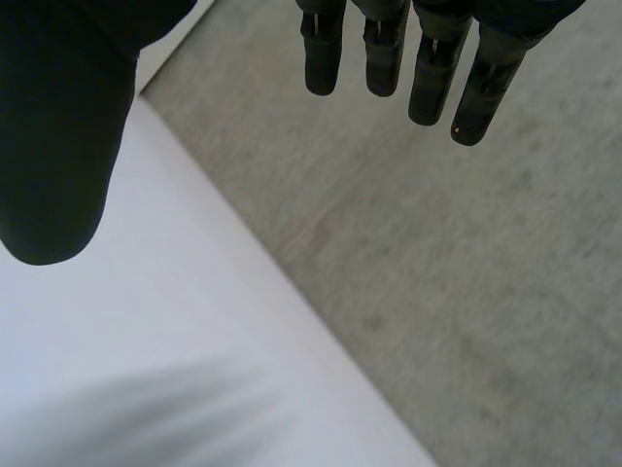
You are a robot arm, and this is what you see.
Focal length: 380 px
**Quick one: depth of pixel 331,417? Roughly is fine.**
around 0.43m

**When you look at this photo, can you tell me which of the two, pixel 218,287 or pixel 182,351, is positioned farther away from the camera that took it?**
pixel 218,287

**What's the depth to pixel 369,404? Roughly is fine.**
around 0.55m

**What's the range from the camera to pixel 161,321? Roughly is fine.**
around 0.33m

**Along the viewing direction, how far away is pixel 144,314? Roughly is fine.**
around 0.32m

